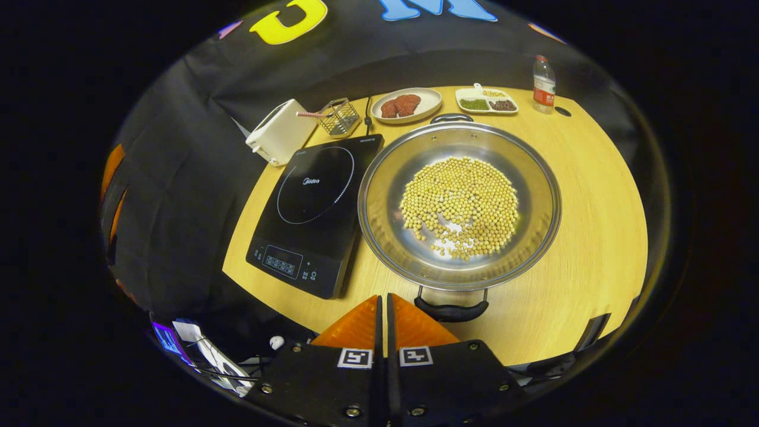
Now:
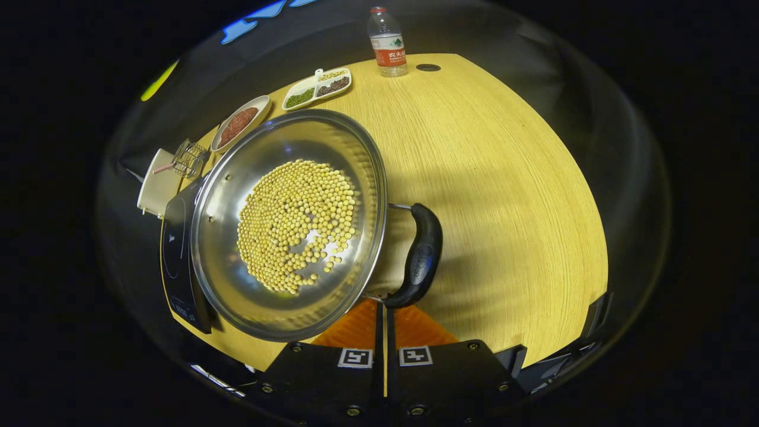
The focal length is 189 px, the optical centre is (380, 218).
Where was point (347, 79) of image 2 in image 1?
[512, 103]
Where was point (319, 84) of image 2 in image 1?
[487, 98]
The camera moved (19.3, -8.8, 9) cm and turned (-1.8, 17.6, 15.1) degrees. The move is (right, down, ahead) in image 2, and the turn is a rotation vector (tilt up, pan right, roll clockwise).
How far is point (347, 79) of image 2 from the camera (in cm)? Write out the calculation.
Same point in image 1: (512, 103)
Lens distortion: too large to triangulate
Depth ≈ 27.3 cm
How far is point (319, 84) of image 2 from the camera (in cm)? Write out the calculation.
Same point in image 1: (487, 98)
Lens distortion: too large to triangulate
Depth ≈ 28.8 cm
